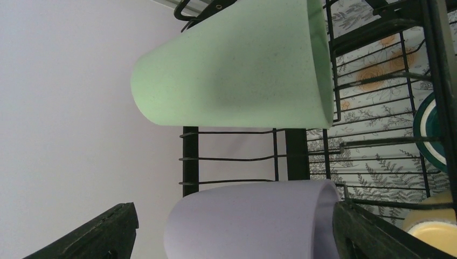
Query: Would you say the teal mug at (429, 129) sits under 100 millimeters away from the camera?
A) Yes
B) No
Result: B
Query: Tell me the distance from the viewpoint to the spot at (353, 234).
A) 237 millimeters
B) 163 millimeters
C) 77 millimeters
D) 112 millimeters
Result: C
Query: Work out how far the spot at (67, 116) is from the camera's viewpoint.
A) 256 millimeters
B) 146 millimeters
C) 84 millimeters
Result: A
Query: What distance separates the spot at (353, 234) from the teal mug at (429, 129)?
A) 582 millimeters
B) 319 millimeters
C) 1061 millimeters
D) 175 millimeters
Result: D
